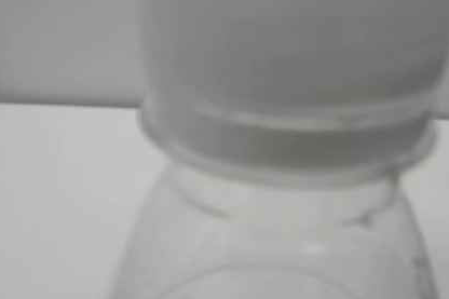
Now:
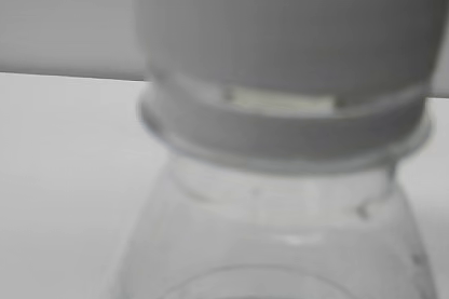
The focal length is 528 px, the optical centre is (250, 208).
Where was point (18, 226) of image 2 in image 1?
[45, 262]
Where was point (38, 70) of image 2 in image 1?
[59, 100]
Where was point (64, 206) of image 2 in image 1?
[87, 241]
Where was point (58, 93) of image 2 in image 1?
[79, 123]
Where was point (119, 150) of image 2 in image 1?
[138, 181]
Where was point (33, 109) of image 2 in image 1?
[56, 141]
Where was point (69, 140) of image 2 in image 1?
[90, 173]
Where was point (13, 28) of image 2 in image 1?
[34, 61]
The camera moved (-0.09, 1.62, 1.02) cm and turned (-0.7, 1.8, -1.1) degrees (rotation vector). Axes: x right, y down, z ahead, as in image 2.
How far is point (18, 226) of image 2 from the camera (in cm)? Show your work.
Match in image 1: (45, 262)
Lens distortion: small
Without the rotation = (45, 262) rotated by (0.7, -1.8, 1.1) degrees = (25, 252)
Shift in y = 252 − 226 = 26 px
Pixels from centre = 252 − 208 = 44 px
Depth = (focal length × move down − pixels from centre × move ahead) ÷ shift = (528 × 1.62 − 44 × 1.02) ÷ 26 = (855.36 − 44.88) ÷ 26 = 810.48 ÷ 26 = 31.2 cm
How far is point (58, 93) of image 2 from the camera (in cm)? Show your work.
Match in image 1: (79, 123)
Lens distortion: small
Without the rotation = (79, 123) rotated by (0.7, -1.8, 1.1) degrees = (62, 112)
Shift in y = 112 − 93 = 19 px
Pixels from centre = 112 − 208 = -96 px
Depth = (focal length × move down − pixels from centre × move ahead) ÷ shift = (528 × 1.62 − (-96) × 1.02) ÷ 19 = (855.36 − (-97.92)) ÷ 19 = 953.28 ÷ 19 = 50.2 cm
